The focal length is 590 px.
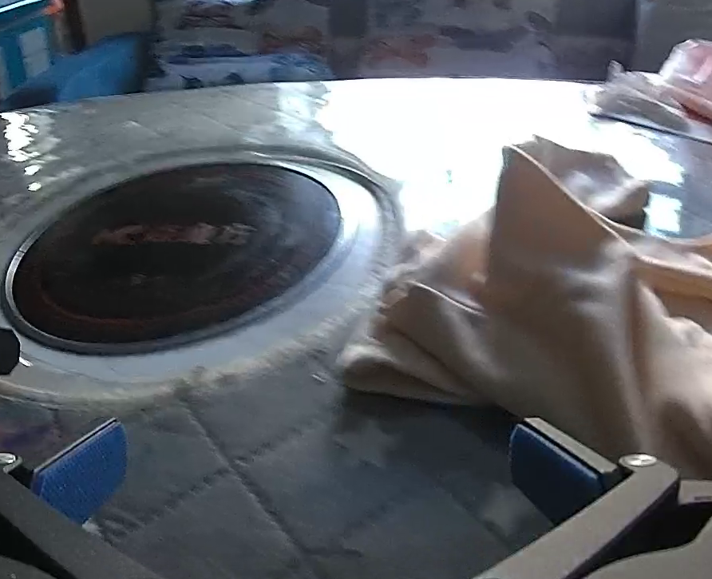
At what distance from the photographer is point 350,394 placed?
9.51 inches

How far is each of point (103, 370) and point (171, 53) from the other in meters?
1.716

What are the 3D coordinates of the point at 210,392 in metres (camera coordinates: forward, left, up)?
(0.245, 0.062, -0.044)

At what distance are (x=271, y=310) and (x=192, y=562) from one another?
145 mm

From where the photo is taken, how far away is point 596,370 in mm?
197

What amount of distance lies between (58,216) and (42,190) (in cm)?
6.2

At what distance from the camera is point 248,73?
64.96 inches

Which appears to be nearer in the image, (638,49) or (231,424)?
(231,424)

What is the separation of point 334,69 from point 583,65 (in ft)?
2.629

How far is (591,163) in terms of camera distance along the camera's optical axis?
376 millimetres

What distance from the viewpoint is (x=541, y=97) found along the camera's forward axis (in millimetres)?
544

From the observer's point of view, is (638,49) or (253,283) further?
(638,49)

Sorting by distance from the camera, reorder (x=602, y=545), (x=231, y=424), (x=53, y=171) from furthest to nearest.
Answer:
(x=53, y=171) > (x=231, y=424) > (x=602, y=545)

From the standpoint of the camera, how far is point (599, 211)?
33.7cm

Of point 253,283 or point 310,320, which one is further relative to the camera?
point 253,283

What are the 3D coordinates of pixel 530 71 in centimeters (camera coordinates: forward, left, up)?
(166.2, -53.6, 65.5)

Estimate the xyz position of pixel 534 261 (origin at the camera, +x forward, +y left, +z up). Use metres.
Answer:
(0.237, -0.074, 0.011)

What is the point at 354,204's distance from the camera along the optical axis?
389mm

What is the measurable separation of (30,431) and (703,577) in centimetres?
25.4

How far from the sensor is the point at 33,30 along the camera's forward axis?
2965 millimetres

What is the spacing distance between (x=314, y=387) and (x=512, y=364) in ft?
0.269

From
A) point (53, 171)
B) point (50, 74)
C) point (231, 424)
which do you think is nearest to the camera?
point (231, 424)

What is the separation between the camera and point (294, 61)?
1706 mm
